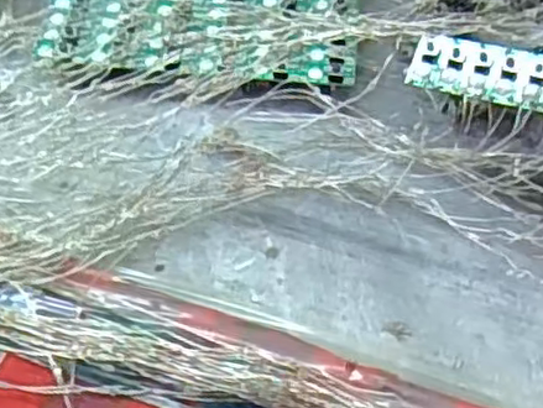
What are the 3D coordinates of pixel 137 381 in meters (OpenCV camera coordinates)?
(-0.042, 0.055, 0.248)

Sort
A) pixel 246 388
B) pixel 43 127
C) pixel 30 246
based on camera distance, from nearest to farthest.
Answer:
pixel 246 388
pixel 30 246
pixel 43 127

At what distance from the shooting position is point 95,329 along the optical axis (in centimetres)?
25.4

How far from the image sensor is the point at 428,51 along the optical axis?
285 millimetres

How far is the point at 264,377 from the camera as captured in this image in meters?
0.239

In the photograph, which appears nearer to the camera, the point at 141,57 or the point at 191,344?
the point at 191,344

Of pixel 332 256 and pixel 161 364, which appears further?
pixel 332 256

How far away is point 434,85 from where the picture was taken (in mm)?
281

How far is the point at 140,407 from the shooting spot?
24.6 cm

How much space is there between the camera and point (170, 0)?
1.107ft

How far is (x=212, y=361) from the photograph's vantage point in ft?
0.807

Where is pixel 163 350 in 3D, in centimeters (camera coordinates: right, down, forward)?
(-3.4, 4.6, 24.9)

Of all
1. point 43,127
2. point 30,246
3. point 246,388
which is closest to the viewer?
point 246,388

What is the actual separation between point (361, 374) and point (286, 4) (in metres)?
0.164

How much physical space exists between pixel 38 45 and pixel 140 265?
0.351 feet

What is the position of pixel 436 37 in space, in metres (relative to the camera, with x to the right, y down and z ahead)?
(0.059, -0.060, 0.284)

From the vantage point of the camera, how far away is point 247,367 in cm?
24.2

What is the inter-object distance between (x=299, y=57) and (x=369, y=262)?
0.091 metres

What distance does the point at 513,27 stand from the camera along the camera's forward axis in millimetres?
273

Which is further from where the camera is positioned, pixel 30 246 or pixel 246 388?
pixel 30 246

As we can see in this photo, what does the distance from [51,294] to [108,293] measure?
0.74 inches

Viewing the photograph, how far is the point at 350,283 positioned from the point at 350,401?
0.054 meters

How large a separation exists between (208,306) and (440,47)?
122 mm
